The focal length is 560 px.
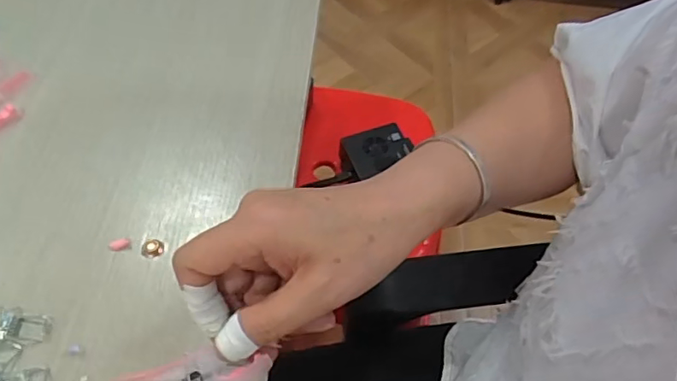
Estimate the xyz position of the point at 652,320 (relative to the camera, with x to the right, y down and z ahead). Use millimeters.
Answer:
(135, 56, 238)

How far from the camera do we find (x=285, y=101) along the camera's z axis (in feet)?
1.286

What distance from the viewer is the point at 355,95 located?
0.795m

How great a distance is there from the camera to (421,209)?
0.271 meters

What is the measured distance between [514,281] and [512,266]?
0.013m

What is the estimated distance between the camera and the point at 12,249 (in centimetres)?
31.6

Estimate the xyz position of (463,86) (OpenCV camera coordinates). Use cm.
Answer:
(33.7, -28.0, 149.5)

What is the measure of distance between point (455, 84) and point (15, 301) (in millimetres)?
1338

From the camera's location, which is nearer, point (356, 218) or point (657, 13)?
point (356, 218)

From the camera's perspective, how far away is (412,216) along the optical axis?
267 millimetres

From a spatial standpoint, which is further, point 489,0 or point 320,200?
point 489,0

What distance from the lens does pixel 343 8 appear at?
1.693m

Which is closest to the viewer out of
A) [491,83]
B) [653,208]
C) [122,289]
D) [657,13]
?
[653,208]

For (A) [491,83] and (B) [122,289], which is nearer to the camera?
(B) [122,289]

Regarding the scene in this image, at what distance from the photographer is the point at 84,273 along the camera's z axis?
30.7 centimetres

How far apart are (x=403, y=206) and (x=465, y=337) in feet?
0.842

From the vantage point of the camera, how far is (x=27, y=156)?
1.163 ft

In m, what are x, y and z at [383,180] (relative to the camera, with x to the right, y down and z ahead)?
(0.023, -0.005, 0.289)

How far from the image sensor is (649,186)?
0.258 meters

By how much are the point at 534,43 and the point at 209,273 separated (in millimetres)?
1587

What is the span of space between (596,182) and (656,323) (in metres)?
0.117

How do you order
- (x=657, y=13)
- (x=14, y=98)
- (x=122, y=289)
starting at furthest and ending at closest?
(x=14, y=98), (x=657, y=13), (x=122, y=289)

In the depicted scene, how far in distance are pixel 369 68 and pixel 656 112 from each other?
4.266 feet
